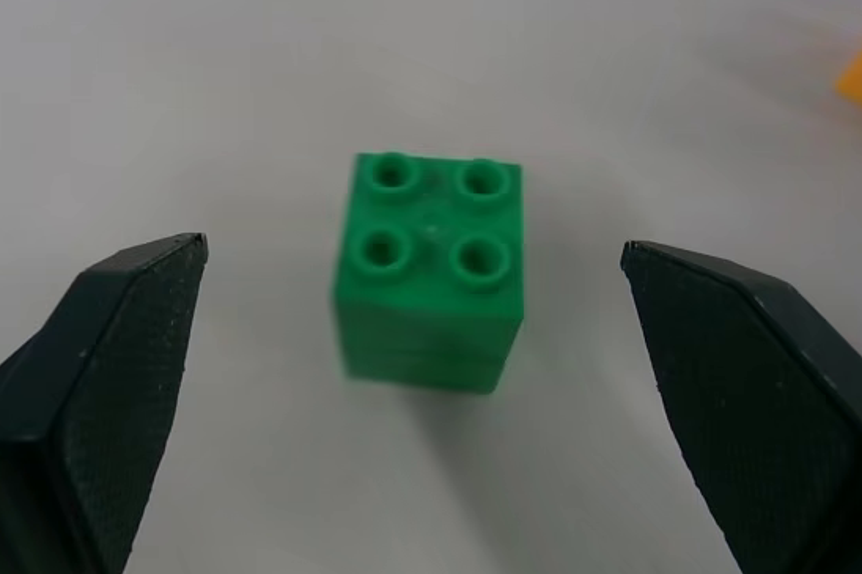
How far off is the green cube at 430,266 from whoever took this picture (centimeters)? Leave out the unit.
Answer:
10.3
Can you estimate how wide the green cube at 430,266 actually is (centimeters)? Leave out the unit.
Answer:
3.1
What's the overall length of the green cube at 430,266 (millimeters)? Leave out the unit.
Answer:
44
